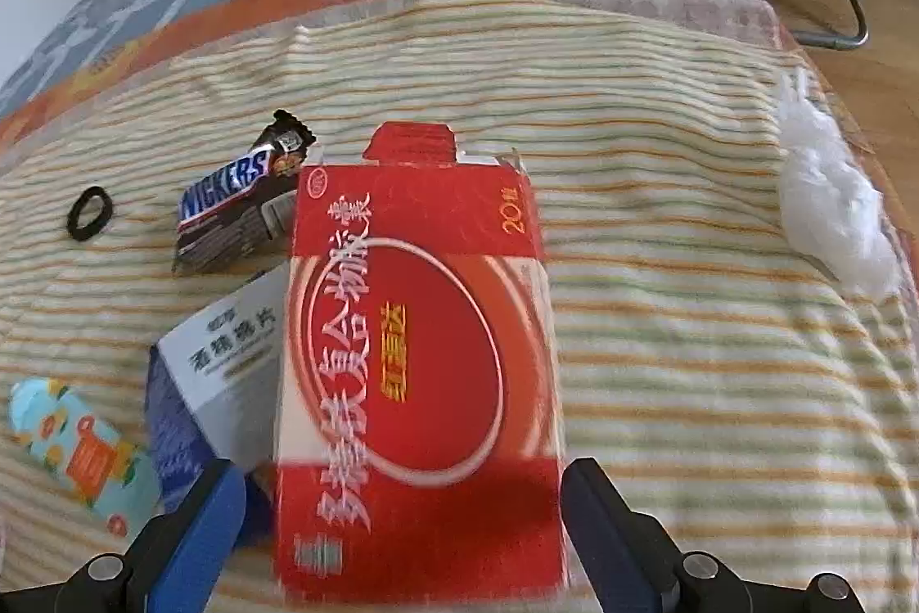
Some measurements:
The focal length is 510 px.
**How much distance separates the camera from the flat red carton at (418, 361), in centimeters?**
13.2

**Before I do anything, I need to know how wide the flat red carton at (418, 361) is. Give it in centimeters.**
7.3

